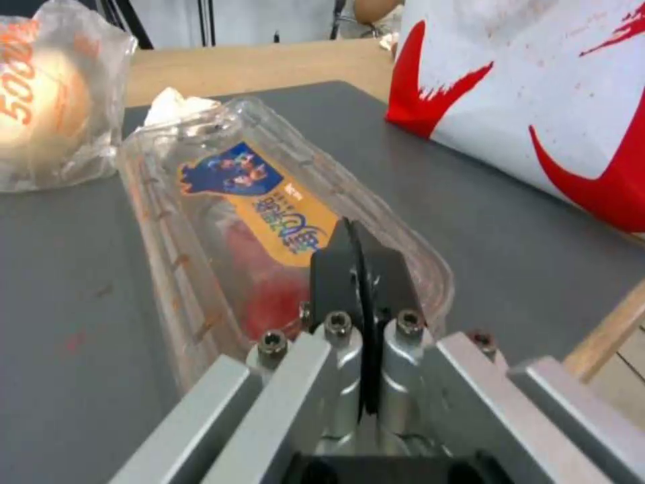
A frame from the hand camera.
For this image, determine the depth of the surface at (102, 241). -> 7.8 inches
distance from camera to the surface at (103, 109)? -> 9.7 inches
the depth at the surface at (364, 111)? -> 15.8 inches
distance from camera to the surface at (555, 62)? -> 8.6 inches
Less than 20 inches between the lens and the surface at (529, 284)? Answer yes or no. -> Yes
At what distance from the camera does the surface at (465, 250) appear? -> 8.5 inches
How far apart, point to point, are the surface at (103, 109) and the surface at (102, 241)? -> 3.8 inches
